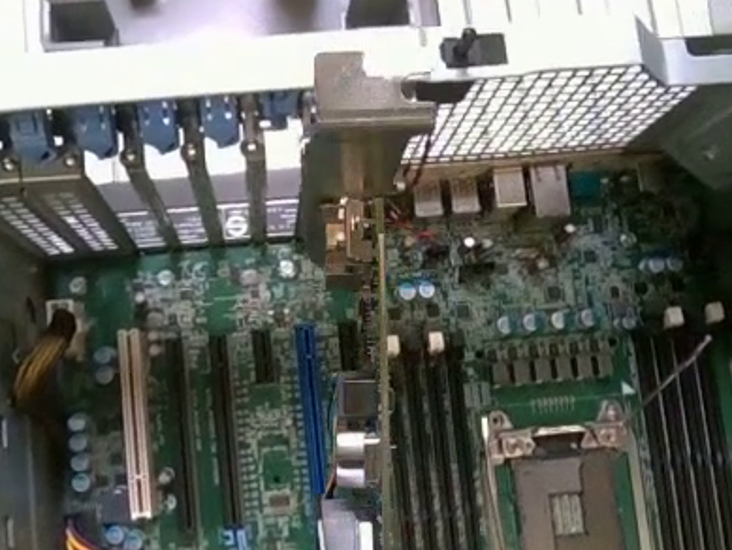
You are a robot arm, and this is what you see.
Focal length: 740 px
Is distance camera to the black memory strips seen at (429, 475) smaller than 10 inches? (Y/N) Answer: N
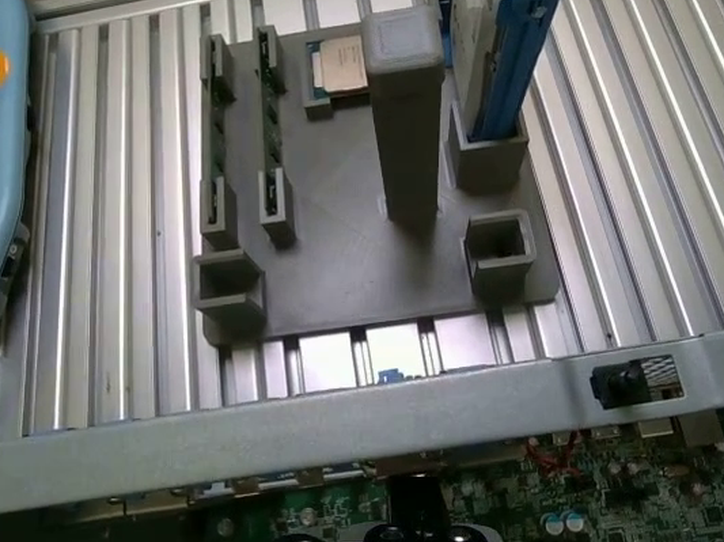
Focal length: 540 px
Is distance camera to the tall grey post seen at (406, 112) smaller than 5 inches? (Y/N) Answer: N
